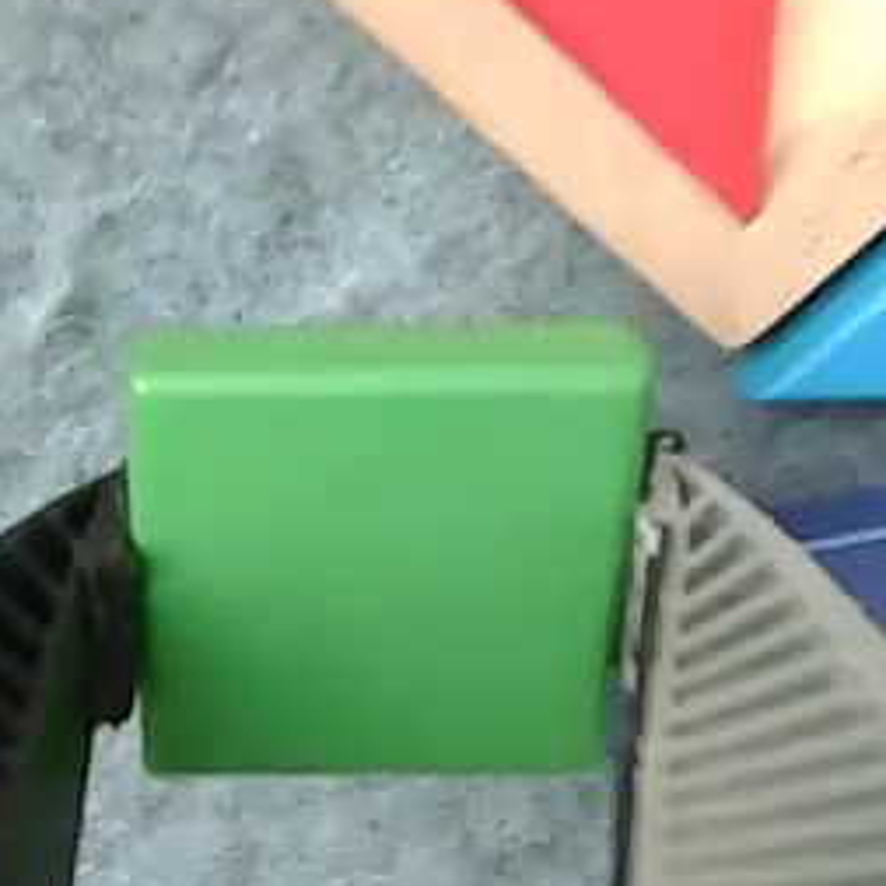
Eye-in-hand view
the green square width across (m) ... 0.037
